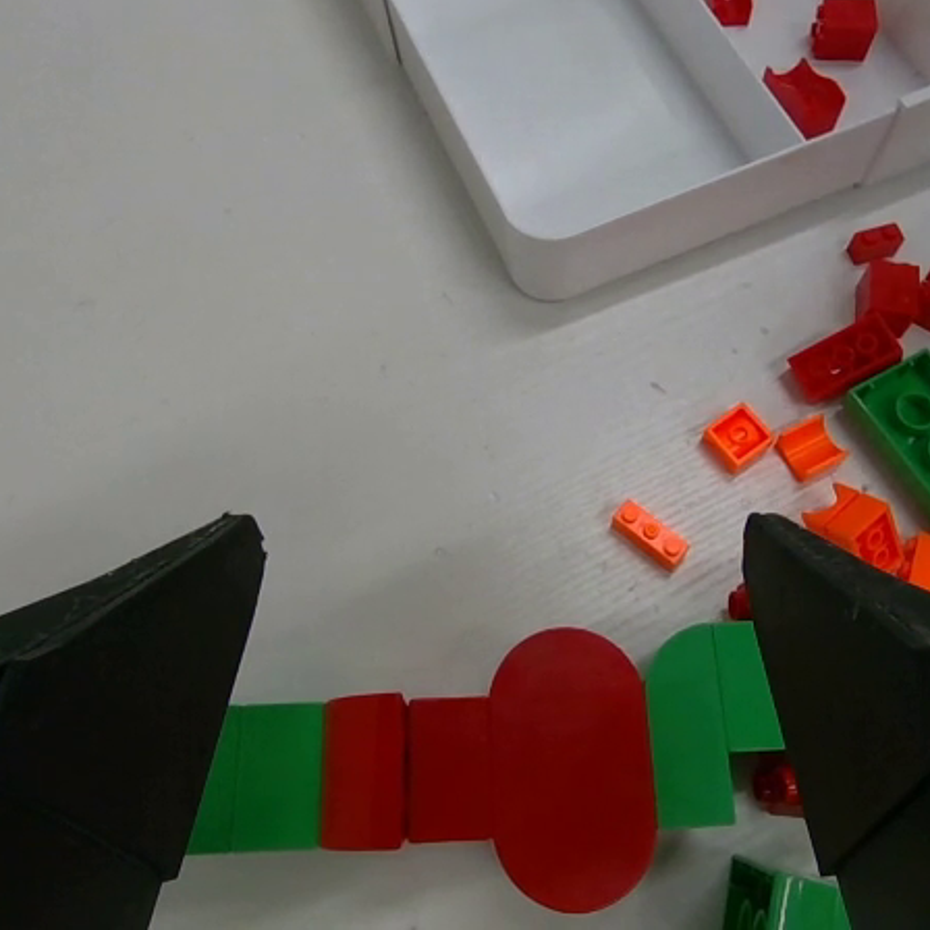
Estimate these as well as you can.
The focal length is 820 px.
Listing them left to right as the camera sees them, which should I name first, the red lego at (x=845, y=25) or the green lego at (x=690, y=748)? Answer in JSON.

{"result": "the green lego"}

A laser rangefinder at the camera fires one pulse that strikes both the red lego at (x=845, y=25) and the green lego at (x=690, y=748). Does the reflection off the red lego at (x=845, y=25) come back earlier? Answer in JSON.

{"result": "no"}

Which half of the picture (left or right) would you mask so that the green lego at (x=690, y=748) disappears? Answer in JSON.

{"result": "right"}

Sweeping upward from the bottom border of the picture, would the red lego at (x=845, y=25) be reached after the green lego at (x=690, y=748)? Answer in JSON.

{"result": "yes"}

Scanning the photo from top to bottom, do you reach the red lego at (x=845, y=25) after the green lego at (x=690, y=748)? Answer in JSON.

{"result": "no"}

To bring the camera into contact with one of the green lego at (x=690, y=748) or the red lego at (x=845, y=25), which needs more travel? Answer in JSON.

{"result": "the red lego"}

